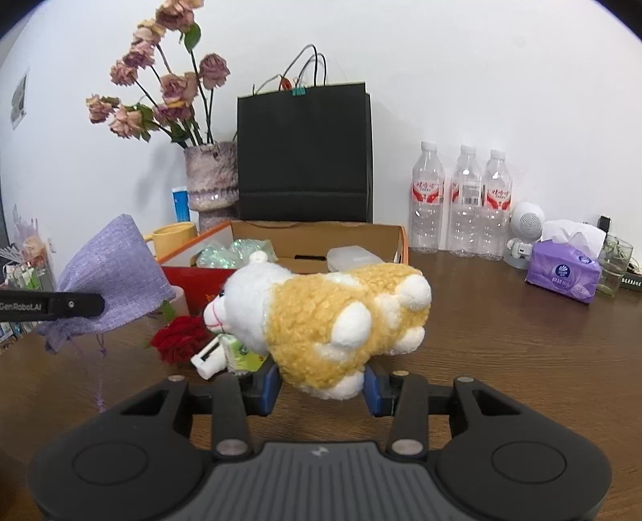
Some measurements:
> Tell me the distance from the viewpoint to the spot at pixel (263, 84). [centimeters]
53.6 cm
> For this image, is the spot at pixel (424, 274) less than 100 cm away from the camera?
Yep
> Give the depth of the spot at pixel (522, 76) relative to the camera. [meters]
0.390 m
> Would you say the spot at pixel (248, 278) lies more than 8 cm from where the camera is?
Yep
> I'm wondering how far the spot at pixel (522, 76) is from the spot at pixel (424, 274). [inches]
19.4 in
